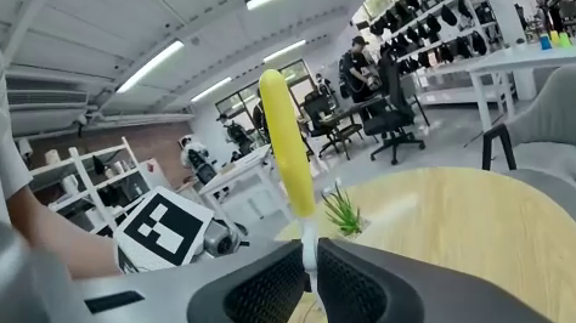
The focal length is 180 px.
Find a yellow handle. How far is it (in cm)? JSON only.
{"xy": [282, 122], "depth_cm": 10.1}
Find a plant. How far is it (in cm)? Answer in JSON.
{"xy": [340, 215], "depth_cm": 30.8}
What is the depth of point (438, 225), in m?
0.273
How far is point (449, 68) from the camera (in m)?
2.117
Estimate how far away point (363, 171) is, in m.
2.159
